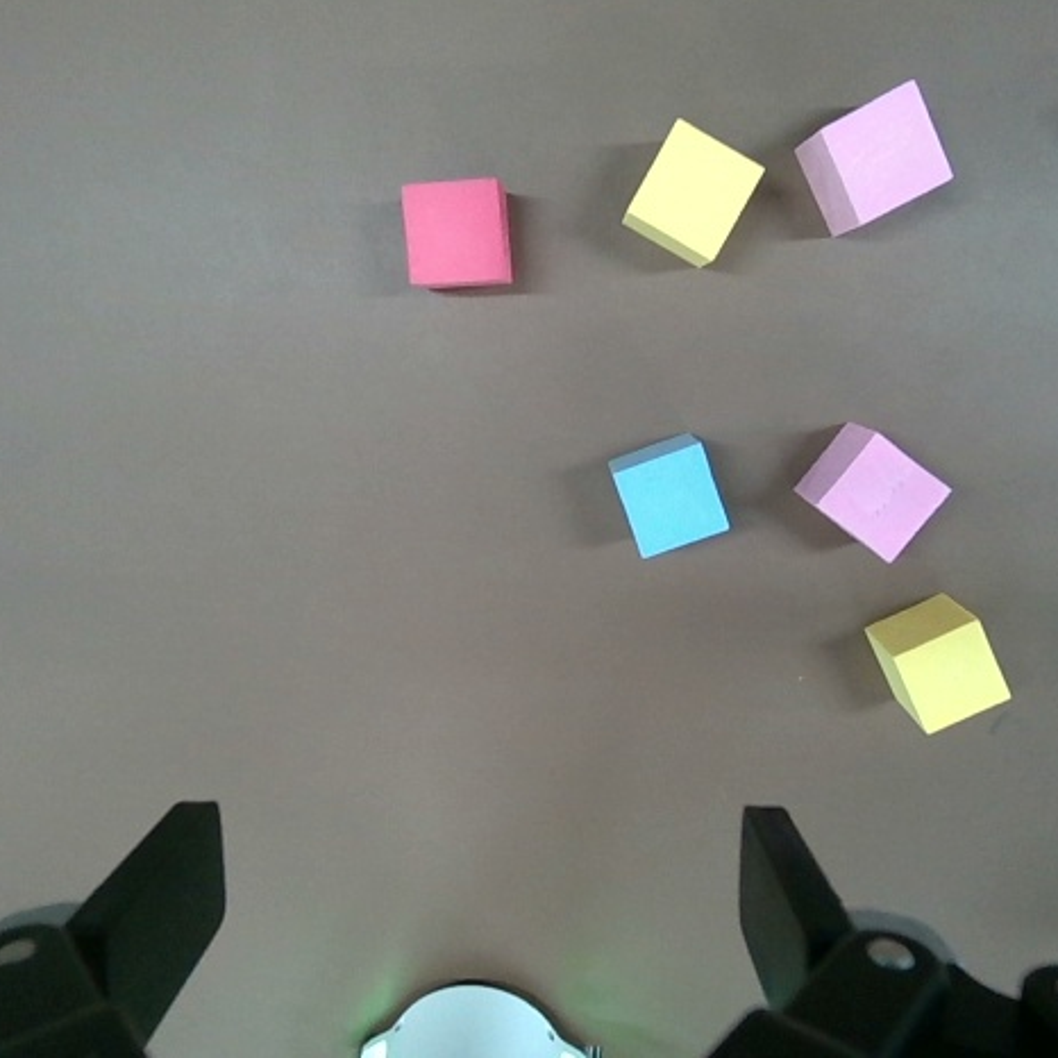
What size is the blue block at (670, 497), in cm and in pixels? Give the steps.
Real size ≈ 6.6 cm
Edge pixels: (652, 446), (686, 542)
Size in pixels = √((686 - 652)² + (542 - 446)²) = 102 px
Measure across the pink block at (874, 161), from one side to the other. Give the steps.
Real size ≈ 5.9 cm
Edge pixels: (852, 115), (896, 204)
Size in pixels = √((896 - 852)² + (204 - 115)²) = 99 px
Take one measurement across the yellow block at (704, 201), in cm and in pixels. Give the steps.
Real size ≈ 6.0 cm
Edge pixels: (650, 170), (737, 220)
Size in pixels = √((737 - 650)² + (220 - 170)²) = 100 px
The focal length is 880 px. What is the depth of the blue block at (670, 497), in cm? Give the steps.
Depth = focal length × real size / size in pixels = 880 × 6.6 / 102 = 56.9 cm
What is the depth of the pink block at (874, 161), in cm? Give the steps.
Depth = focal length × real size / size in pixels = 880 × 5.9 / 99 = 52.4 cm
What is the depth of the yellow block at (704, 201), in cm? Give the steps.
Depth = focal length × real size / size in pixels = 880 × 6.0 / 100 = 52.8 cm
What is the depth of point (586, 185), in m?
0.586
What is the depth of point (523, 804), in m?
0.682
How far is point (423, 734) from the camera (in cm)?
67.3
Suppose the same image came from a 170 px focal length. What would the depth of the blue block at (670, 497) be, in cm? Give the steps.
Depth = focal length × real size / size in pixels = 170 × 6.6 / 102 = 11.0 cm
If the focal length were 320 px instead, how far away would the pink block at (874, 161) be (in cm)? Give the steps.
Depth = focal length × real size / size in pixels = 320 × 5.9 / 99 = 19.1 cm
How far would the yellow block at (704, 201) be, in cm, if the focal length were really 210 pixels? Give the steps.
Depth = focal length × real size / size in pixels = 210 × 6.0 / 100 = 12.6 cm
